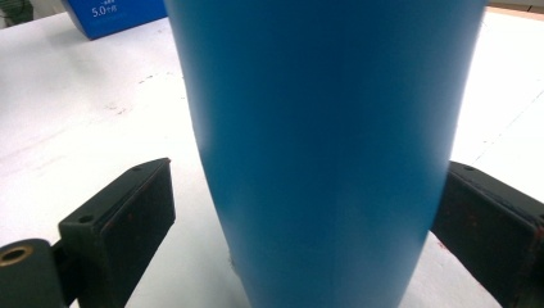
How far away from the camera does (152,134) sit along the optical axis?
0.262 meters

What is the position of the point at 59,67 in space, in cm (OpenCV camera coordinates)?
(-31.0, -12.6, 40.4)

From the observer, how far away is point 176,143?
24.9 centimetres

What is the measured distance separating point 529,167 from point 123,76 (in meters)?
0.415

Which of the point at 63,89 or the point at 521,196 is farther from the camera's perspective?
the point at 63,89

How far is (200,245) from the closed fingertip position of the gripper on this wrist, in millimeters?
99

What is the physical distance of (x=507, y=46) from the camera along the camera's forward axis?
0.300 meters

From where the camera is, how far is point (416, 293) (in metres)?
0.147

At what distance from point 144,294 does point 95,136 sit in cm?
17.6

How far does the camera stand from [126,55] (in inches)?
15.48

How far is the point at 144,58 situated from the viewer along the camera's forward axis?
0.381m

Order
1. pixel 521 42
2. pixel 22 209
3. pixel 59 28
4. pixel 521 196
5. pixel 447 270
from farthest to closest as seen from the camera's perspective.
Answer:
pixel 59 28 → pixel 521 42 → pixel 22 209 → pixel 447 270 → pixel 521 196

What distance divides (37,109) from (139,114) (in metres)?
0.145

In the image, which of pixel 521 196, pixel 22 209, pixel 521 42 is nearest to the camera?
pixel 521 196

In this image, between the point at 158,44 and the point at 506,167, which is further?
the point at 158,44

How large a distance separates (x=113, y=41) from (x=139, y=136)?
27.0 cm

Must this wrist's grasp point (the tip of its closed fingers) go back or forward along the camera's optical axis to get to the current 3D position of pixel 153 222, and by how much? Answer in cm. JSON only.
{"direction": "back", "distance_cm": 3.0}

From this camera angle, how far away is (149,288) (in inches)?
6.36

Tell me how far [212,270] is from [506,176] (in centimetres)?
20.6

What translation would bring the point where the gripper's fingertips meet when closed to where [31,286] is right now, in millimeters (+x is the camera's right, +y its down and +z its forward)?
(-52, 17, -63)

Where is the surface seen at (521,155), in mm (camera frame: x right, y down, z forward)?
(181, 2, 201)

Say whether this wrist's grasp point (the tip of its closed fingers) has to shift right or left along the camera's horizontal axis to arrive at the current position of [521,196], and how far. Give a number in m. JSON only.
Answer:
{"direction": "right", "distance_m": 0.054}

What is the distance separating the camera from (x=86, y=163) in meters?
0.242

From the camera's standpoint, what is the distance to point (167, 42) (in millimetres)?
403

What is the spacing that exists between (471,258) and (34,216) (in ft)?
0.884

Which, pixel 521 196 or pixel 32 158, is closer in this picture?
pixel 521 196

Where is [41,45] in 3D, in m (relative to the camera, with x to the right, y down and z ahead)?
(-0.400, -0.188, 0.481)
